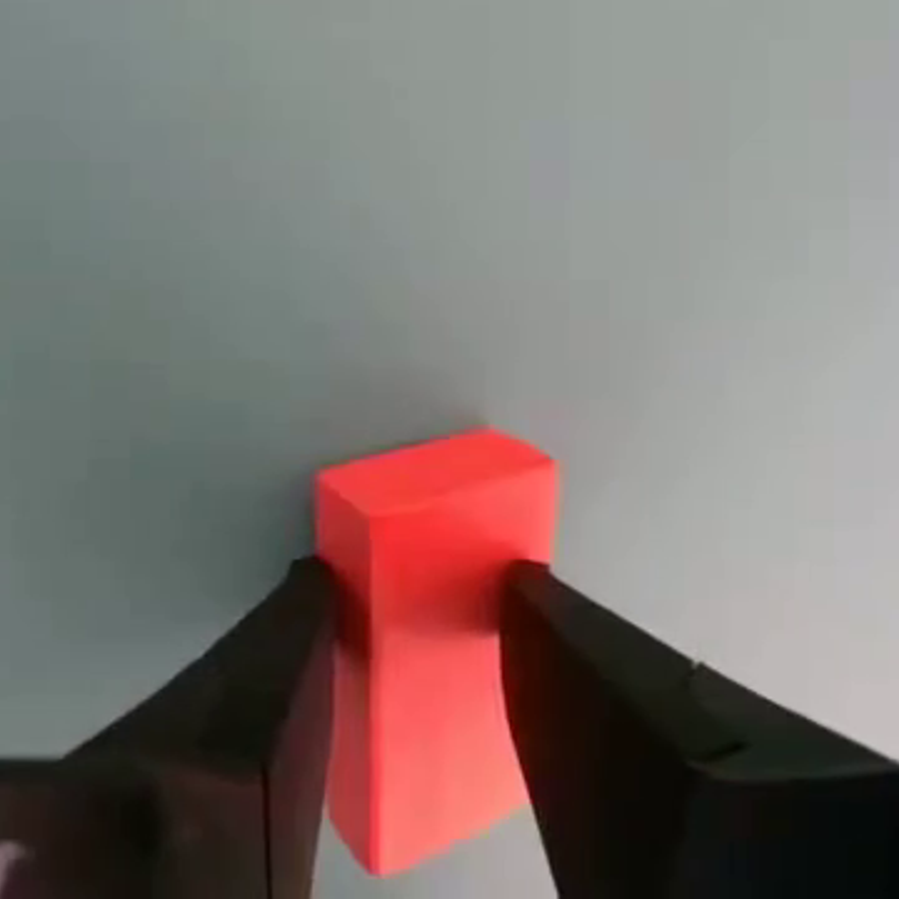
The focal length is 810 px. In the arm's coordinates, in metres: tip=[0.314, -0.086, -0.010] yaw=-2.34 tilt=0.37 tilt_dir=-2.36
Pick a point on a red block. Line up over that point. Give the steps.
Red block: at (428, 635)
Spot straight below the gripper: (413, 590)
Error right in the picture ~ -0.003 m
Error up in the picture ~ 0.000 m
Picture right, in the arm's axes = (cos(yaw), sin(yaw)) = (cos(-2.34), sin(-2.34)) = (-0.696, -0.718)
Picture up, in the arm's axes = (-sin(yaw), cos(yaw)) = (0.718, -0.696)
Move = error right * picture right + error up * picture up = -0.003 * (-0.696, -0.718) + 0.000 * (0.718, -0.696) = (0.002, 0.002) m
New position = tip + move = (0.314, -0.086) + (0.002, 0.002) = (0.316, -0.084) m
Length of the move = sqrt(0.002**2 + 0.002**2) = 0.003 m
Lined up already (within 0.02 m)? 0.003 < 0.02, so yes
